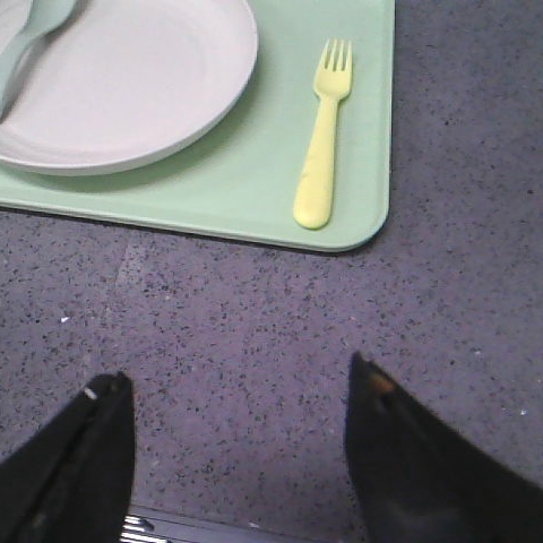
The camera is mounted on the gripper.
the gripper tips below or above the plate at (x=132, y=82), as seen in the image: below
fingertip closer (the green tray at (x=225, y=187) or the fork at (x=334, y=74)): the green tray
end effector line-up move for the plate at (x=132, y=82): left 7.0 cm; up 4.9 cm
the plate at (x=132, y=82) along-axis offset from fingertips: 30.8 cm
